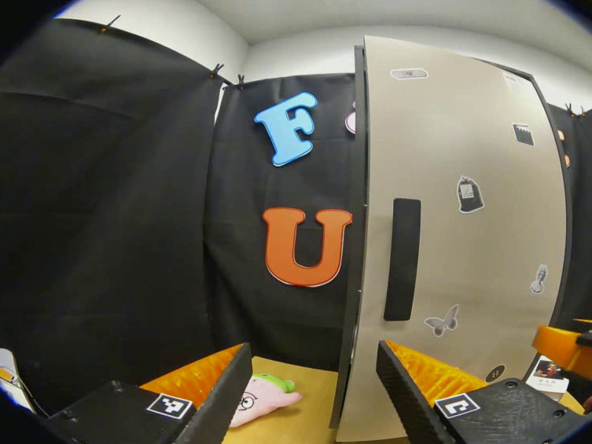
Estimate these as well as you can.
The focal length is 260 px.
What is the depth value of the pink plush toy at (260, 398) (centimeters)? 44.2 centimeters
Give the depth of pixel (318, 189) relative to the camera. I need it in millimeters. 838 millimeters
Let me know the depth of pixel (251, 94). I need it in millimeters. 980 millimeters
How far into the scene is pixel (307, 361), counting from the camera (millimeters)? 764 millimeters
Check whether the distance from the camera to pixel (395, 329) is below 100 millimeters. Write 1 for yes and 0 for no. 0
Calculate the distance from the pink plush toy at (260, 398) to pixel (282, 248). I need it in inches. 20.9 inches
